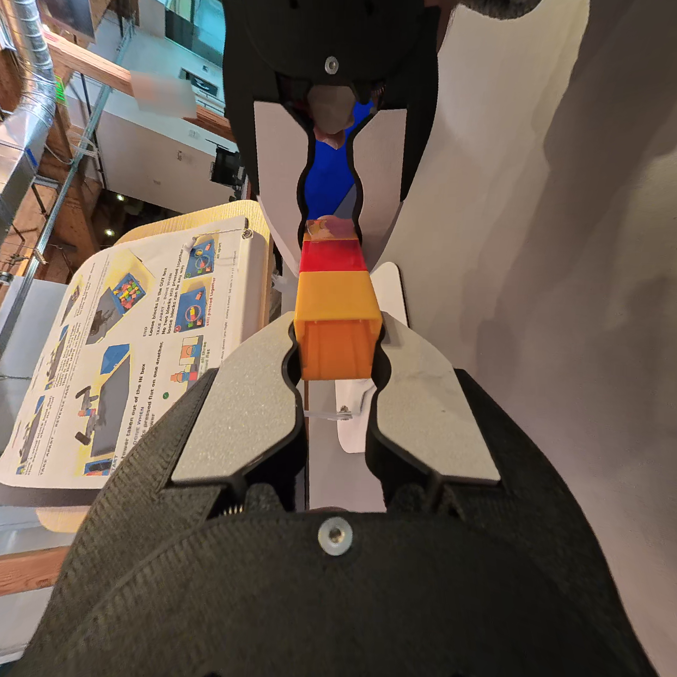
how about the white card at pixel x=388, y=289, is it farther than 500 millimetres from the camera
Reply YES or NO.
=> NO.
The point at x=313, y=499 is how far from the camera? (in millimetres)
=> 454 millimetres.
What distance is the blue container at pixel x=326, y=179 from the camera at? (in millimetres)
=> 470 millimetres.
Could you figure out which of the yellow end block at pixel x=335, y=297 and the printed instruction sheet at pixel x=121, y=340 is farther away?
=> The printed instruction sheet.
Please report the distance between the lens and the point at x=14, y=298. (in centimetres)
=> 336.6 centimetres.
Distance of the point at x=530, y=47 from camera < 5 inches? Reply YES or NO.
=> NO.
